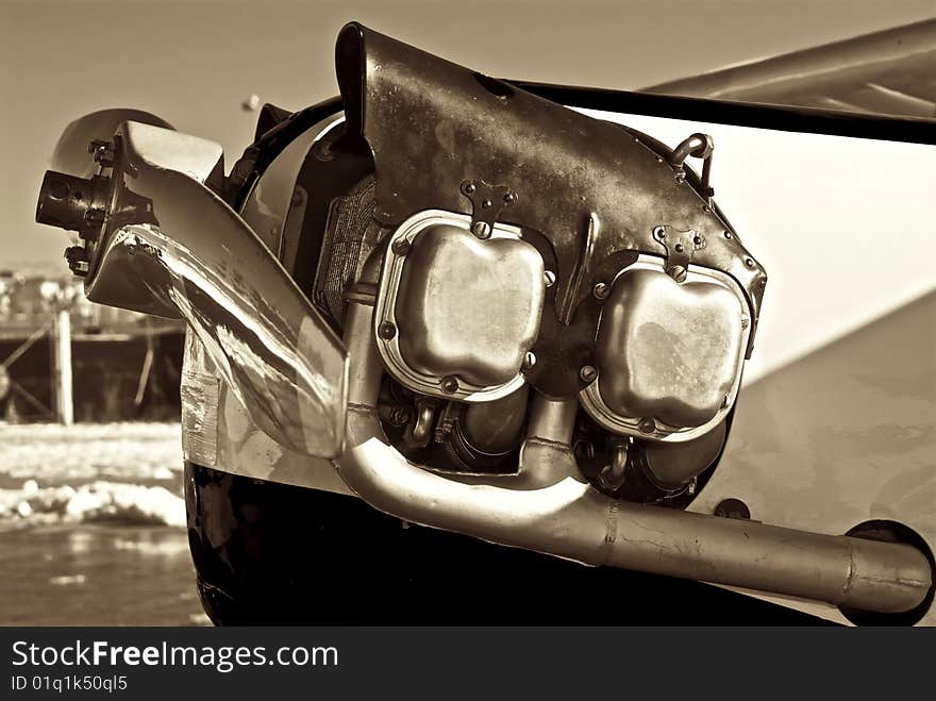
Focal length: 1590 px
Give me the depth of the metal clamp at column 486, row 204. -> 105.7 cm.
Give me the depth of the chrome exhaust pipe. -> 108.7 cm.
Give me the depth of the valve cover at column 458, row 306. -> 102.7 cm.
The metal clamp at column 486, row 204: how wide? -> 3.7 cm.
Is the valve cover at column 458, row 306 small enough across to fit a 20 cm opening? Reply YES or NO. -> YES.
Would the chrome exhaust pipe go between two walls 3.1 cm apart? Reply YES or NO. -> NO.
